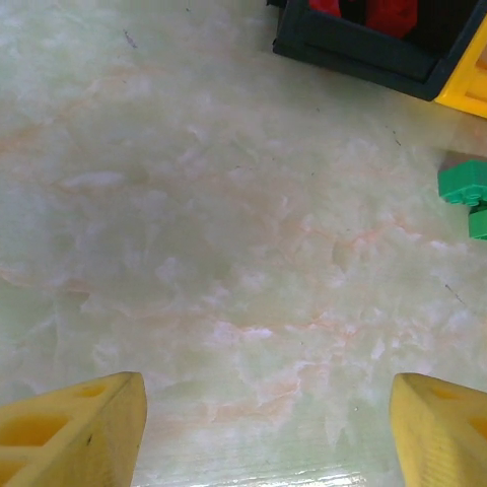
Prompt: Tell me: right or left, which direction moves the gripper toward the yellow bin @ column 476, row 96?
(1) left
(2) right
Response: 2

Prompt: do the fingertips overshoot the yellow bin @ column 476, row 96 when the gripper goes 40 centimeters forward?
(1) No
(2) Yes
Response: 2

Prompt: With this view, which vertical direction should the gripper go to line up with the yellow bin @ column 476, row 96?
(1) down
(2) up
Response: 2

